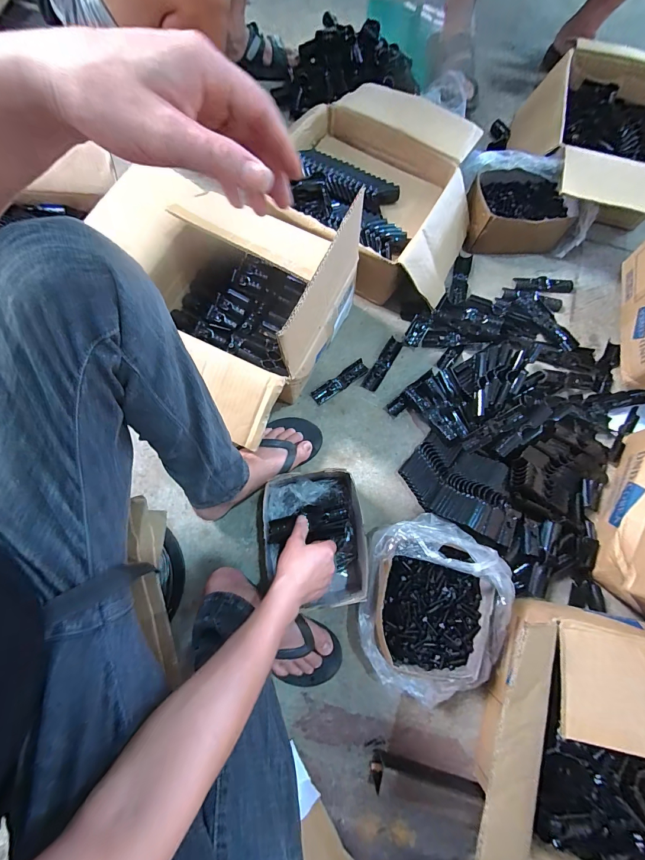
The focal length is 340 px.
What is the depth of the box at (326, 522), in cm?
57.2
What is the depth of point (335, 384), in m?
0.684
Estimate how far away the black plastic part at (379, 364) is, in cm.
70.5
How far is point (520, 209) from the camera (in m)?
0.691
